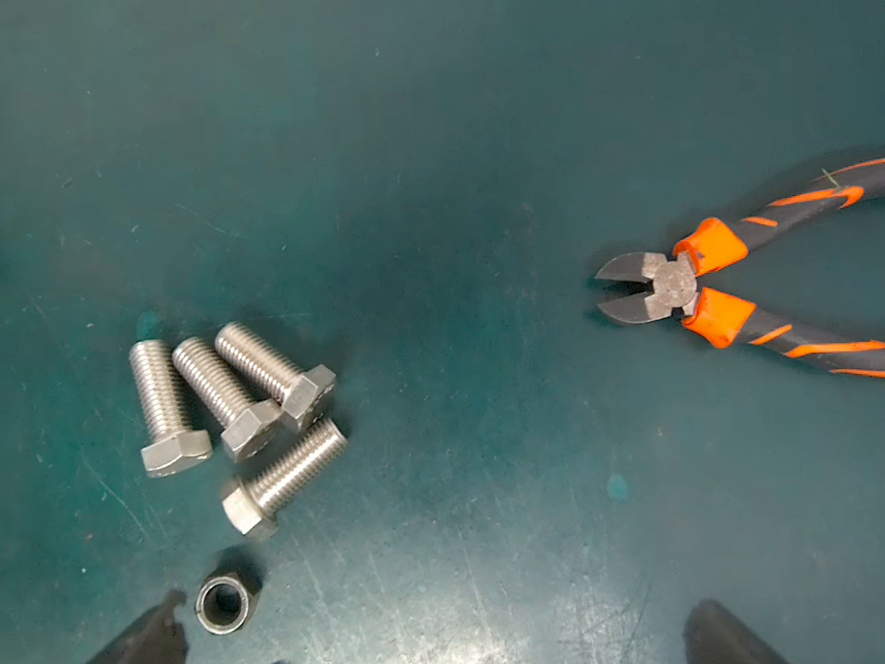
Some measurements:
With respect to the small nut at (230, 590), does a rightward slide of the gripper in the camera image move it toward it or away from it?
away from it

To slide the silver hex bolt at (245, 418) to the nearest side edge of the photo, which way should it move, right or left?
left

